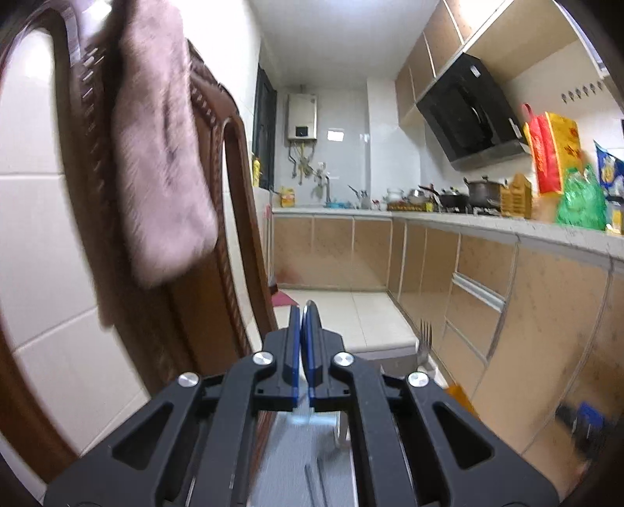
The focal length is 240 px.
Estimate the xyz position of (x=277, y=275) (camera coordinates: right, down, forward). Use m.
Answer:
(-0.240, 0.237, 2.352)

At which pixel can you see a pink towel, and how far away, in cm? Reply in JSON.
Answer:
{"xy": [164, 148], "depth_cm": 14.5}

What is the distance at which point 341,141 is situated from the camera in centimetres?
250.4

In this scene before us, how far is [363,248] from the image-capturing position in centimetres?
220.1

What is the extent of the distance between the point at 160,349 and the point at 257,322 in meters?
0.255

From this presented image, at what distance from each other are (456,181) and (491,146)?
2.199 ft

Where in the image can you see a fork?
(426,343)

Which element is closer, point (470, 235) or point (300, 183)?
point (470, 235)

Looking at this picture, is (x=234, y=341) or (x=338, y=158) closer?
(x=234, y=341)

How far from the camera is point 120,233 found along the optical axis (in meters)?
0.119

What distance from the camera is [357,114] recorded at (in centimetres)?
240.8

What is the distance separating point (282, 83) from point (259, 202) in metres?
1.753

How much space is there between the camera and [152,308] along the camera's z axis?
0.142 meters

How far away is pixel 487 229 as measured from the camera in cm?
72.1

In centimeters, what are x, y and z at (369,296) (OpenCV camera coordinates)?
(62.9, 41.9, 214.0)

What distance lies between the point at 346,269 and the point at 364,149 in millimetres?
1366

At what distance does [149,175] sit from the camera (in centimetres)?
12.9

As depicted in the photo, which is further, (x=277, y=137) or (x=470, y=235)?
(x=277, y=137)

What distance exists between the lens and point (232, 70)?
3.272 ft
